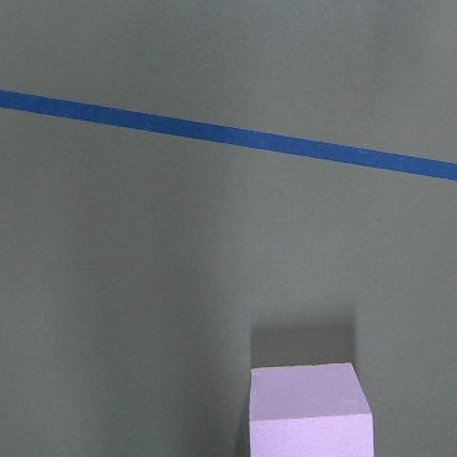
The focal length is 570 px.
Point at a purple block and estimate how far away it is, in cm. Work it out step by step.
Pixel: (307, 410)
Opposite edges: (250, 410), (370, 410)
Span in pixels = 370 - 250 = 120 px
Actual span ≈ 6.0 cm
Depth = focal length · actual span / span in pixels = 570 · 6.0 / 120 = 28.5 cm
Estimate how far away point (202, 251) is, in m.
0.34
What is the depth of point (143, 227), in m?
0.34
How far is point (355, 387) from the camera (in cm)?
31.1
